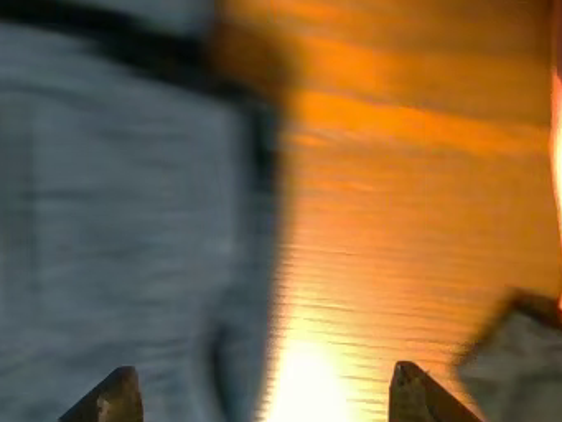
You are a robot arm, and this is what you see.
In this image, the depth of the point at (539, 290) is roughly 24.8 cm.
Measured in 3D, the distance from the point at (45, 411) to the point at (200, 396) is 8.6 cm.
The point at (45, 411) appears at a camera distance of 27.6 cm.
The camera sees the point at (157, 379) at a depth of 26.6 cm.
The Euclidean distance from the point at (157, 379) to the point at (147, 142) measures 11.8 cm.
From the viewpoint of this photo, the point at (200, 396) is 26.4 cm away.
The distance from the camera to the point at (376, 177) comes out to 25.2 cm.
